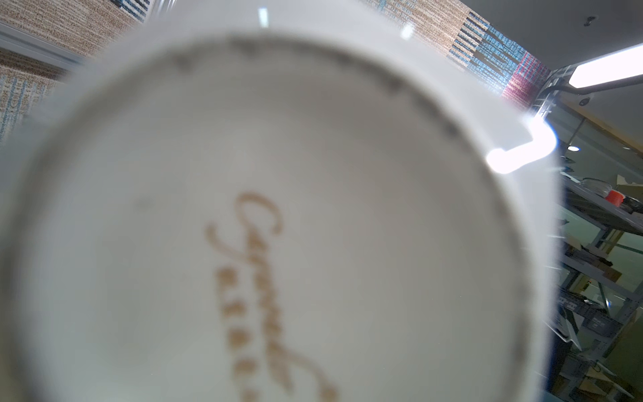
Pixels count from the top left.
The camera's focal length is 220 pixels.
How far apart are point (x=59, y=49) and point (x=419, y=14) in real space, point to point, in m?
0.783 m.
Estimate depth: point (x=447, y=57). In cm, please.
61.8 cm.
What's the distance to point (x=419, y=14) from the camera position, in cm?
59.5 cm.
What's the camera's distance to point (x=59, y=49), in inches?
15.3 in.
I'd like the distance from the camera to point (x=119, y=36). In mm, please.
523 mm.
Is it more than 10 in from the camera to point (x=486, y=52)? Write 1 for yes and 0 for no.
1
